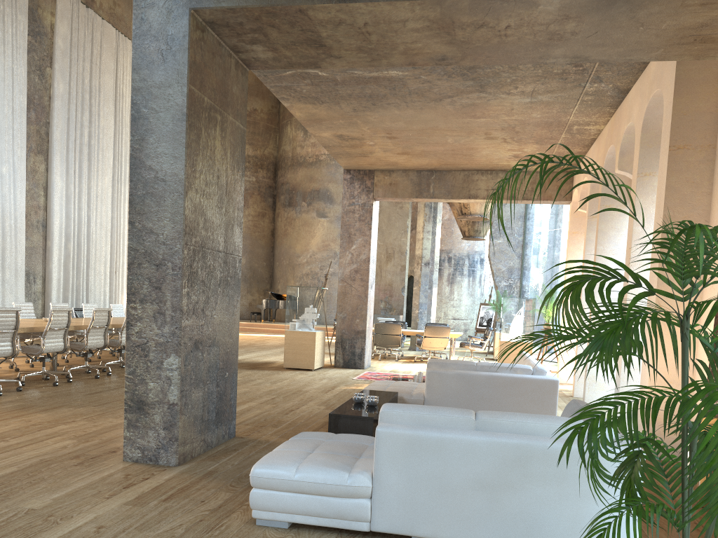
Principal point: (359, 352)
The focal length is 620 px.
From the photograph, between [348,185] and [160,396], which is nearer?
[160,396]

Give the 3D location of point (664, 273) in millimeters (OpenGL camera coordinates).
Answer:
(2702, 697, -5452)

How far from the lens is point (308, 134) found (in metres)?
25.7

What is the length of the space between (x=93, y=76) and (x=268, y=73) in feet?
39.4

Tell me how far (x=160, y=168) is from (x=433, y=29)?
220 centimetres

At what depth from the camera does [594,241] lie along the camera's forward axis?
9.36 m

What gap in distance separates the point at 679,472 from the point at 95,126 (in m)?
17.9

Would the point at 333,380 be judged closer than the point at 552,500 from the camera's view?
No

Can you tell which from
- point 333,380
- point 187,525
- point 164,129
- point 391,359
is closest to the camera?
point 187,525

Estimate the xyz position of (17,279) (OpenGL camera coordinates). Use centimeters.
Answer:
(-794, 170, -1431)

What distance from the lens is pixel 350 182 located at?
1190cm

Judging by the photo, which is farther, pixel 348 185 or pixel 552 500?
pixel 348 185

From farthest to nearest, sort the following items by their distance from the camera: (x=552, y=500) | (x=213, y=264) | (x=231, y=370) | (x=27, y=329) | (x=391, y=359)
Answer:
(x=391, y=359), (x=27, y=329), (x=231, y=370), (x=213, y=264), (x=552, y=500)

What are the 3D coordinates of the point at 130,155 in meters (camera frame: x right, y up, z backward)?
(-1.65, 1.43, -4.46)

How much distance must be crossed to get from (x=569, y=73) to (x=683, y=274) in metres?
5.51

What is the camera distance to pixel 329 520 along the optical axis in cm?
336

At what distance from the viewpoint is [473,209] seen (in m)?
15.7

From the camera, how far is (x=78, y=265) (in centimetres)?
1644

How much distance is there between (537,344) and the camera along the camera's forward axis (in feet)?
8.38

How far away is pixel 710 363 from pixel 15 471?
421 cm

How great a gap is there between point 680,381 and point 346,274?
7467 millimetres

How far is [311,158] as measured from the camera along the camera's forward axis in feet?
84.1

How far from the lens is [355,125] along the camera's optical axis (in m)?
8.91
